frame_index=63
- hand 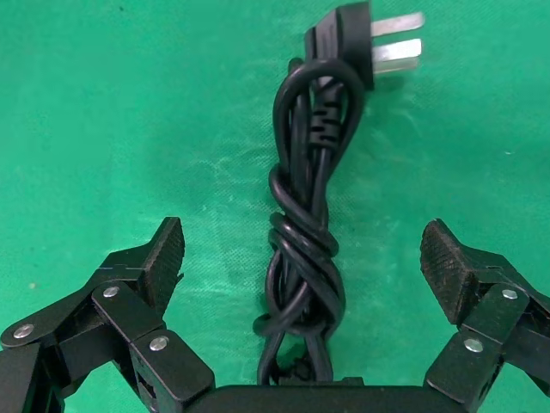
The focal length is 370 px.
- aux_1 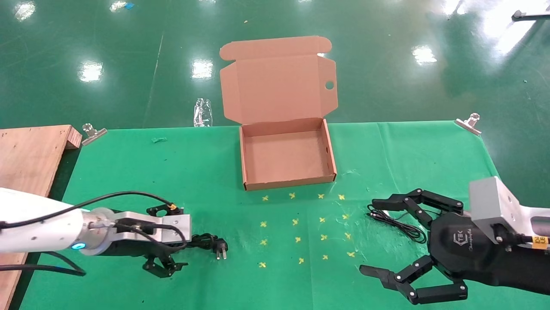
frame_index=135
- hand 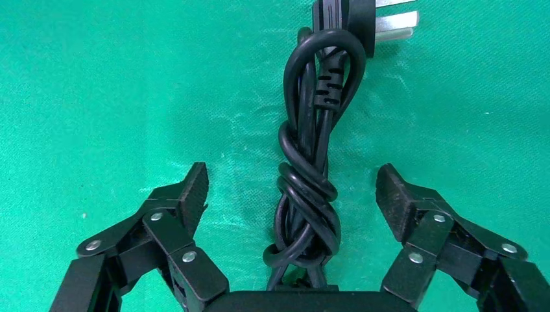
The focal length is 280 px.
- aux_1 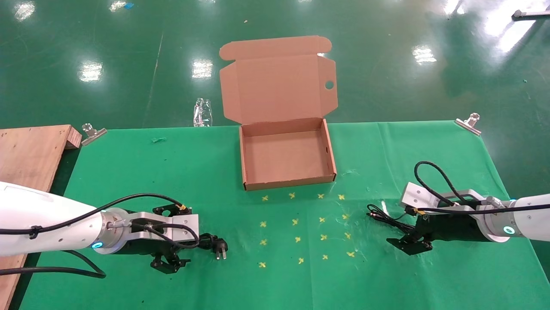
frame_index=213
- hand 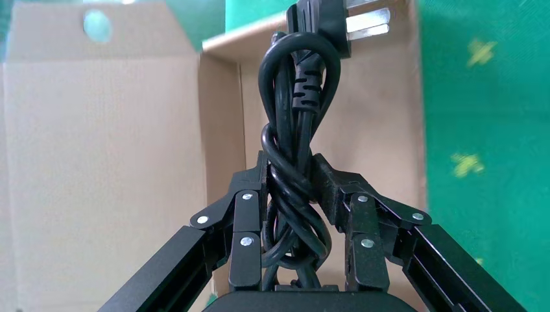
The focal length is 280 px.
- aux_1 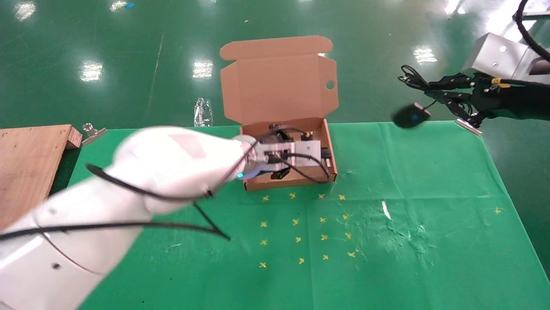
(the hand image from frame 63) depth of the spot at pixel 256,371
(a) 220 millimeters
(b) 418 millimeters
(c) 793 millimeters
a
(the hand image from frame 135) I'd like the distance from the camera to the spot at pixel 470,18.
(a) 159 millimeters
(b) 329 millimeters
a
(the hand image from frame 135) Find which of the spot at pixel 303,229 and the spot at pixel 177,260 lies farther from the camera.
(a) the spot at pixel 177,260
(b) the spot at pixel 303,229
b
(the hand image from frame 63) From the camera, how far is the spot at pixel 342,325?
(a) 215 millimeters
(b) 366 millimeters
a
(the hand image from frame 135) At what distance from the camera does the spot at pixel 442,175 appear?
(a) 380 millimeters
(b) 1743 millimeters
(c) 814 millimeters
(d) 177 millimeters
d
